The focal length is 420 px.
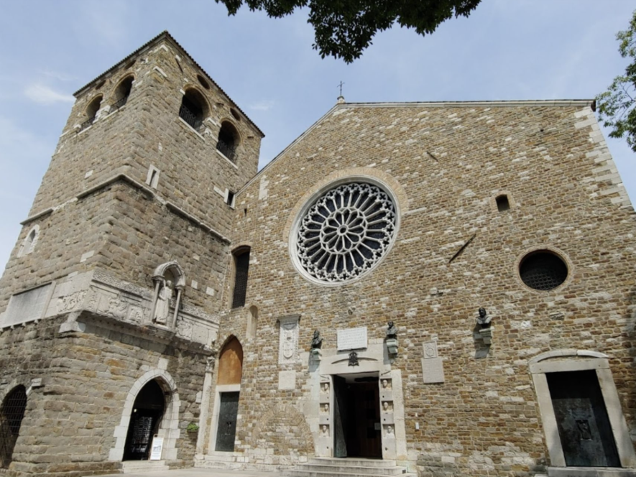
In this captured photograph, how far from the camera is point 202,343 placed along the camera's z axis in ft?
38.1

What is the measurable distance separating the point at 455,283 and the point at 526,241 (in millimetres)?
1673

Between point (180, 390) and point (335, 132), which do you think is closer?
point (180, 390)

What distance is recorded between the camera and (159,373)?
10.2m

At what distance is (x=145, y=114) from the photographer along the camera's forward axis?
12.1 metres

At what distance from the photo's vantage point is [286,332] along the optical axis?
1098 cm

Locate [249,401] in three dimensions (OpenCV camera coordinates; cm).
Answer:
(-176, 415, 1069)

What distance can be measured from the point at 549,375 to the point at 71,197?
40.9 feet

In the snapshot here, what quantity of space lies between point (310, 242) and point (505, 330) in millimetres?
5771

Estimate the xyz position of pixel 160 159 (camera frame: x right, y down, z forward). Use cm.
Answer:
(-456, -228, 1213)

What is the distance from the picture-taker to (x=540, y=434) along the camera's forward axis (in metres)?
7.42

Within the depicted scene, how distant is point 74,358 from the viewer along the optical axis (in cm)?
851

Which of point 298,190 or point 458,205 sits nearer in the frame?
point 458,205

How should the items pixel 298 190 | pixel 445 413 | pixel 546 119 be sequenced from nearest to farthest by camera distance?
pixel 445 413, pixel 546 119, pixel 298 190

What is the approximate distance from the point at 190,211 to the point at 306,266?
394 cm

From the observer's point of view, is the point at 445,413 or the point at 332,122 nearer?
the point at 445,413

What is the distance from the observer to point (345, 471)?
8131 mm

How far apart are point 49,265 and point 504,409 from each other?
10861 mm

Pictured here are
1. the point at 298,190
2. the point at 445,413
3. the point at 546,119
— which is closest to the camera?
the point at 445,413

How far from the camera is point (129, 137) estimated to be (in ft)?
38.1

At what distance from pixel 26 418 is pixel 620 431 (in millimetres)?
10668

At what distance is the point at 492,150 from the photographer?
10260mm

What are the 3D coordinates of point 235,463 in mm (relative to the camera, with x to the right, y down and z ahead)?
(-2006, 5465, 10177)
